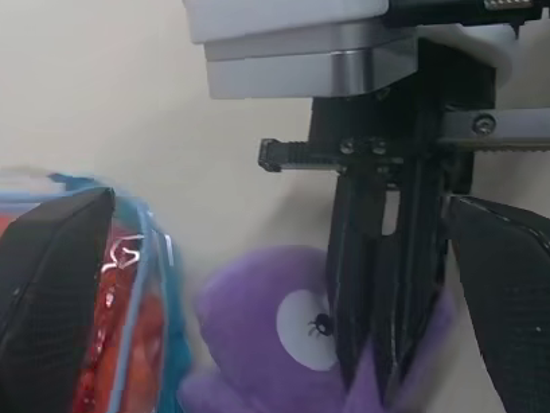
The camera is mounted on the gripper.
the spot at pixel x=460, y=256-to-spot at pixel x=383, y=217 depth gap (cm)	7
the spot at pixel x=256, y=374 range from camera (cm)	17
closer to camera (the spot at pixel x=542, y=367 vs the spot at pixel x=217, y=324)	spot at pixel x=542, y=367
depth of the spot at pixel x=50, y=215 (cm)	8
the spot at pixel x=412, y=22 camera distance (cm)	12
